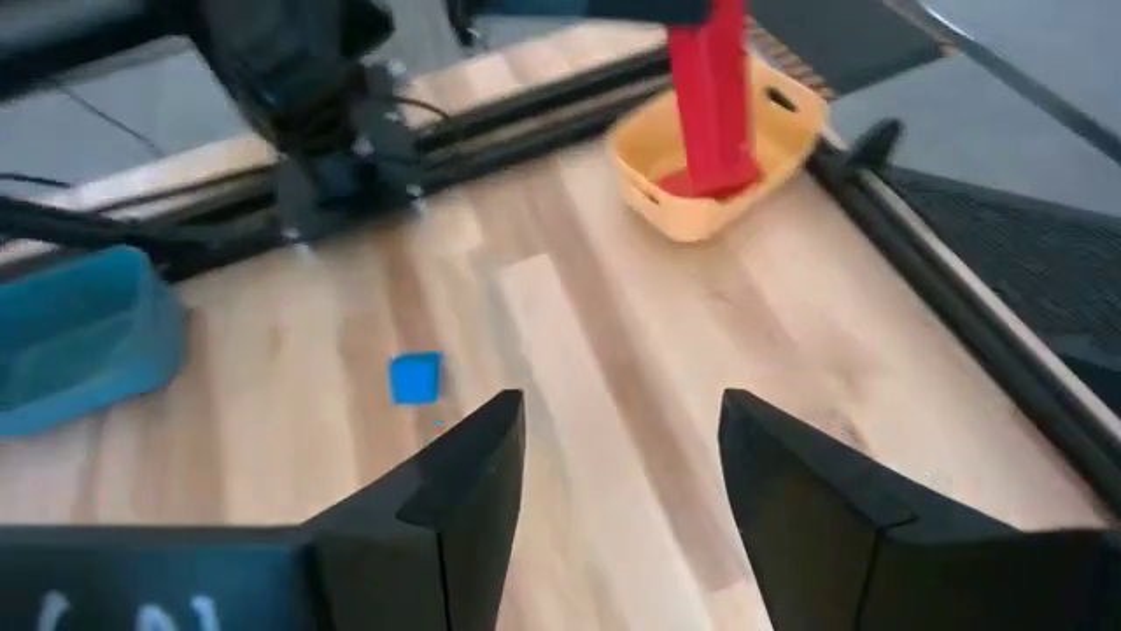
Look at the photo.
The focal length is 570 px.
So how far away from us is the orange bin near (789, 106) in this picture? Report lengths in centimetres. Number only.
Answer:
45.3
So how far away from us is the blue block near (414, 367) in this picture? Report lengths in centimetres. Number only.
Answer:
39.2
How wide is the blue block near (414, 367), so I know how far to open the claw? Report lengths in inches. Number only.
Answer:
1.3
